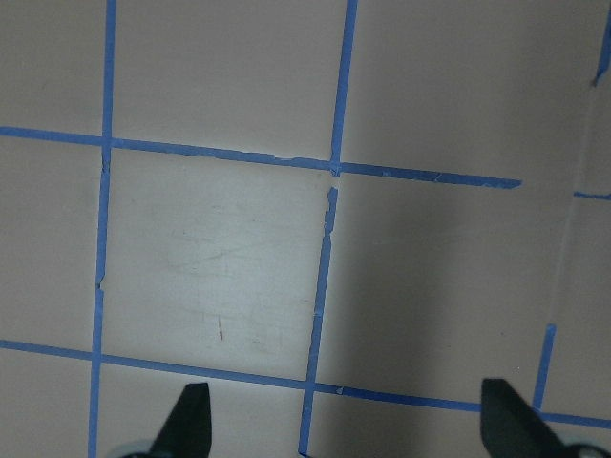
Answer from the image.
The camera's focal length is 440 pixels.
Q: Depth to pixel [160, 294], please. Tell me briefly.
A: Looks like 18.7 inches.
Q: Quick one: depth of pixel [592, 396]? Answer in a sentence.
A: It's about 18.2 inches away.
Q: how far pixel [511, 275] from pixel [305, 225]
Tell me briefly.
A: About 8.5 inches, straight-line.
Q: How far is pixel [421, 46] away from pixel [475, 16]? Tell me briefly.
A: Around 2.2 inches, point to point.
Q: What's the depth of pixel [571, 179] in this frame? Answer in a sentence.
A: Its depth is about 17.1 inches.
